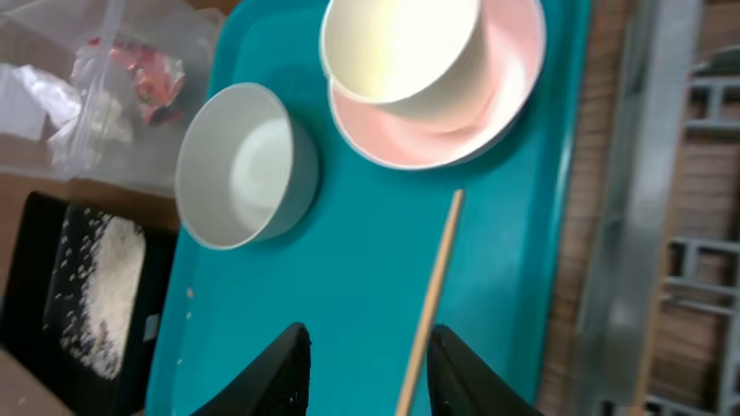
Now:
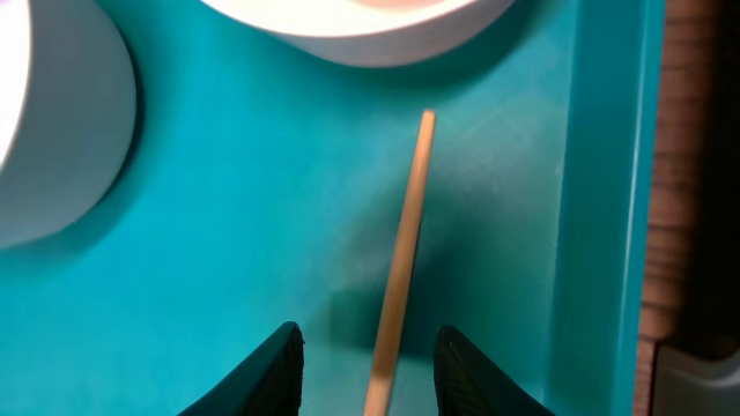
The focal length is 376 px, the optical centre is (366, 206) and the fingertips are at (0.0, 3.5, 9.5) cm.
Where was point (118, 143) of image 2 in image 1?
[310, 193]
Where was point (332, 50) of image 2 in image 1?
[409, 172]
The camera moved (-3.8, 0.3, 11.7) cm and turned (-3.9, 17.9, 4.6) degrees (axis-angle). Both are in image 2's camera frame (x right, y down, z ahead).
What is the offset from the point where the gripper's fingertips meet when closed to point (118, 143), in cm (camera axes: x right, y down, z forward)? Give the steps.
Match in image 1: (310, 193)
Lens distortion: small
With the camera's turn undone = (310, 193) rotated by (3.9, -17.9, -4.6) degrees = (177, 175)
Shift in x = 177 - 118 = 59 px
Pixels from centre = 177 - 366 = -189 px
Depth = (focal length * move right - pixels from centre * move ahead) / shift = (376 * (-3.8) - (-189) * 11.7) / 59 = (-1428.8 - (-2211.3)) / 59 = 782.5 / 59 = 13.3 cm
Right of the camera = (x - centre x) * depth / focal length = (118 - 366) * 13.3 / 376 = -8.8 cm
Down from the camera = (y - centre y) * depth / focal length = (143 - 206) * 13.3 / 376 = -2.2 cm
Offset = (right, down, depth) - fingertips = (-8.8, -2.2, 13.3) - (0.0, 3.5, 9.5) = (-8.8, -5.7, 3.8) cm
If I closed now, would that point be between the fingertips? no
